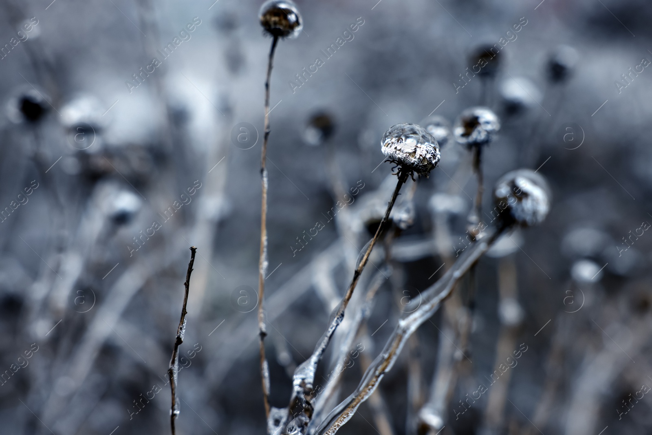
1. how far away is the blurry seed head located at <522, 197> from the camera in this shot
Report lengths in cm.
11.9
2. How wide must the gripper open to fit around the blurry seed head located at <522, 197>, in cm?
1.6
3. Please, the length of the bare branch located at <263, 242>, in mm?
89
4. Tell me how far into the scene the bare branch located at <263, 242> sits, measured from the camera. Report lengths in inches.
4.2
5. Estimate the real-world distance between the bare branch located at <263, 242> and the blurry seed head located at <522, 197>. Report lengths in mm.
68
